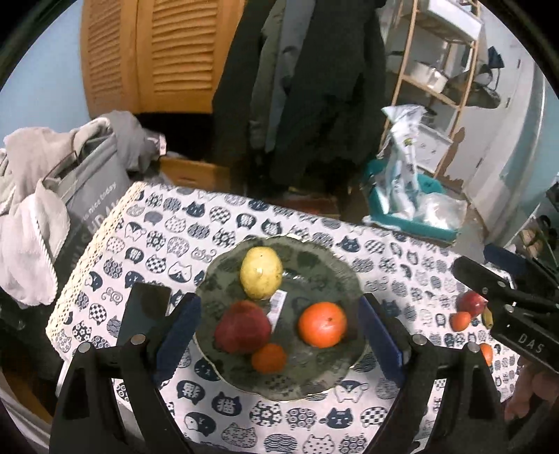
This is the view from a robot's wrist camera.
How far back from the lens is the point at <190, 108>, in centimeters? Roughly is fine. The camera is 57 cm from the point at <190, 108>.
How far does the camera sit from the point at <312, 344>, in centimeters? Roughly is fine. The depth is 26 cm.
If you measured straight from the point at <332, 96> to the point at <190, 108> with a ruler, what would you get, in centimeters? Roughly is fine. 45 cm or so.
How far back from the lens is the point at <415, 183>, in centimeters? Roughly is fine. 52 cm or so.
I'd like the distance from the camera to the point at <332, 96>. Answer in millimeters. It's roughly 400 mm from the lens.
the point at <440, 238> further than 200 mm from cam Yes
